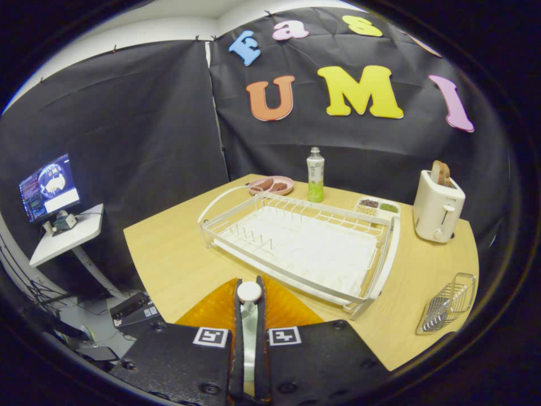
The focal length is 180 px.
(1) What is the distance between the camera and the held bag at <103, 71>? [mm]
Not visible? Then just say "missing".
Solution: missing
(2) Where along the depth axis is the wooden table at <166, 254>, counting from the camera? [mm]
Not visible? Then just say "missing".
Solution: 385mm
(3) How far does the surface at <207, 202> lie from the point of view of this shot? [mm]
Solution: 715mm
